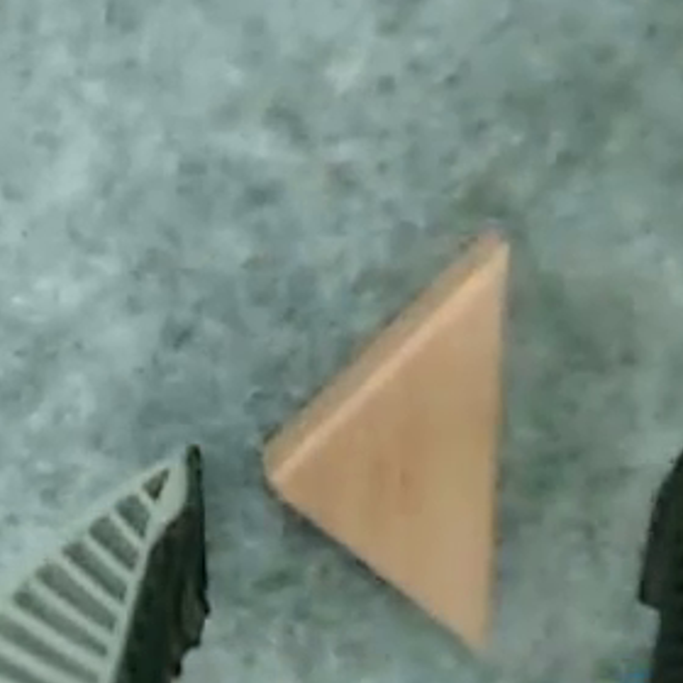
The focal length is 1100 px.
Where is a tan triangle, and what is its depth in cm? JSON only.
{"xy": [408, 445], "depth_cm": 11.5}
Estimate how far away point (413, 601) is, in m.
0.130
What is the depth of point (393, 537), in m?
0.119
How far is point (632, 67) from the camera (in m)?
0.110
